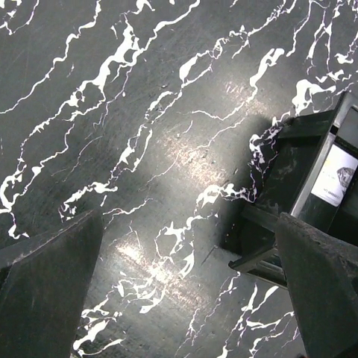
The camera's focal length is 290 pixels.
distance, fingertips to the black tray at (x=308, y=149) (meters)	0.158
